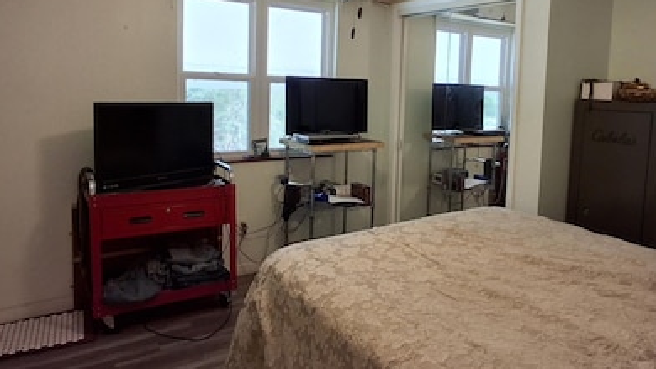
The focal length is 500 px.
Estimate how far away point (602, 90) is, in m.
3.144
